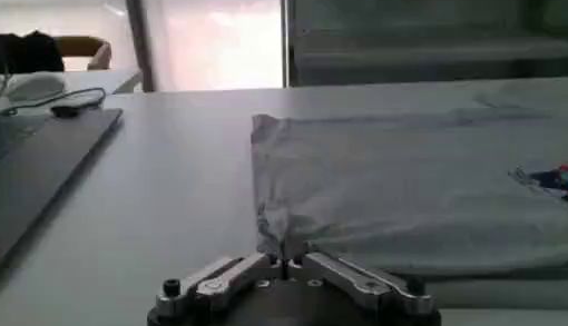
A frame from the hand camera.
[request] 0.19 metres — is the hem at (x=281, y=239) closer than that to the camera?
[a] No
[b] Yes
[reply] [a] No
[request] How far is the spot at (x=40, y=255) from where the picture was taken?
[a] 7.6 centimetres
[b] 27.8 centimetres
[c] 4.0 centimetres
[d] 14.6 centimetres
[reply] [b] 27.8 centimetres
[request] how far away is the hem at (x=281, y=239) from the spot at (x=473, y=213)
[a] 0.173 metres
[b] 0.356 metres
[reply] [a] 0.173 metres
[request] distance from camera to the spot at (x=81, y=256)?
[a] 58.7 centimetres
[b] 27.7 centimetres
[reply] [b] 27.7 centimetres
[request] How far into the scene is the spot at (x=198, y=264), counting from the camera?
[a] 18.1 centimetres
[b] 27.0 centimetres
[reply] [b] 27.0 centimetres
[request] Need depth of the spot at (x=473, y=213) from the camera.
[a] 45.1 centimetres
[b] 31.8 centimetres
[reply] [b] 31.8 centimetres
